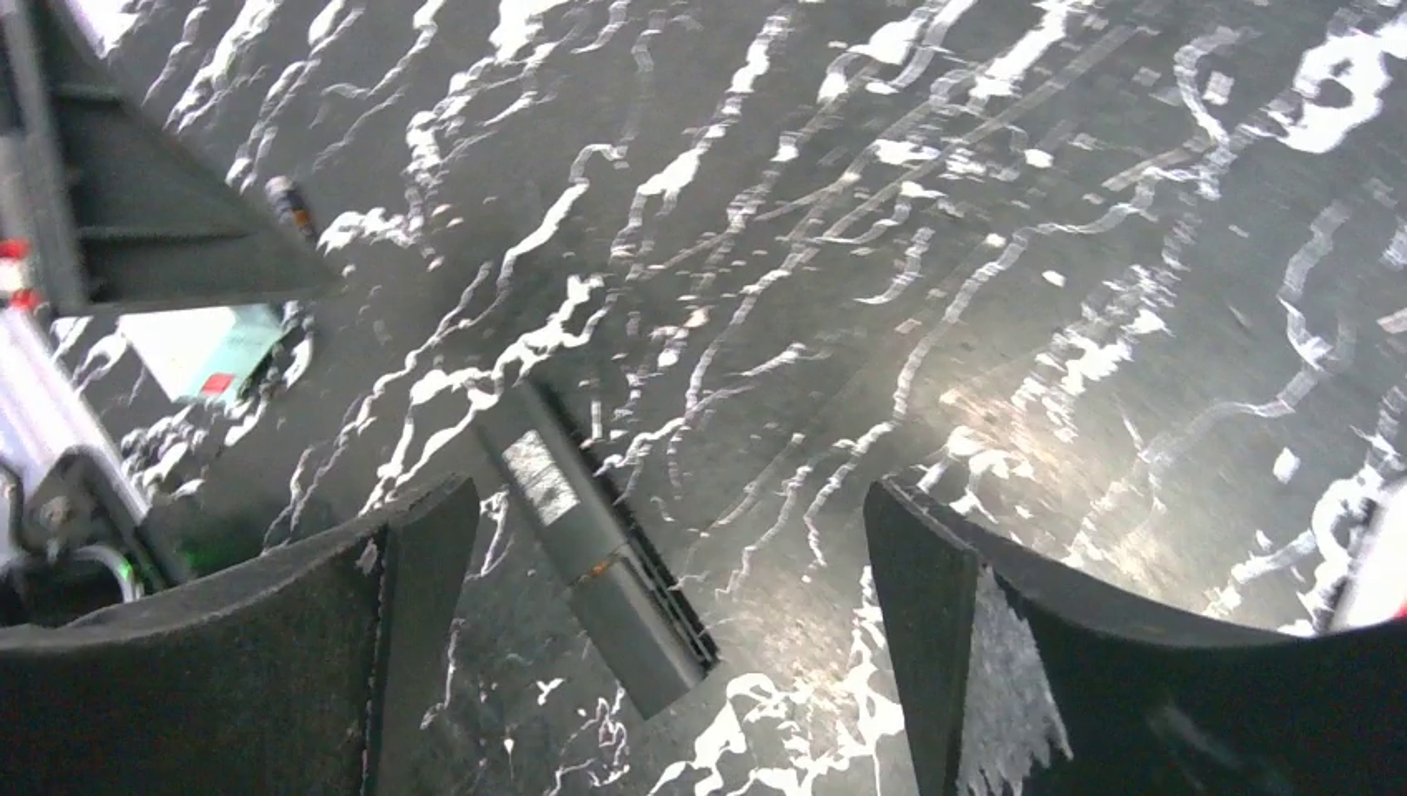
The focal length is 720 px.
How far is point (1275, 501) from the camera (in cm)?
25.1
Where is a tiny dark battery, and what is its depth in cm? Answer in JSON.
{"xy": [628, 609], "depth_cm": 31.5}
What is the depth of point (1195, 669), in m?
0.051
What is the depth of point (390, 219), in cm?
37.9
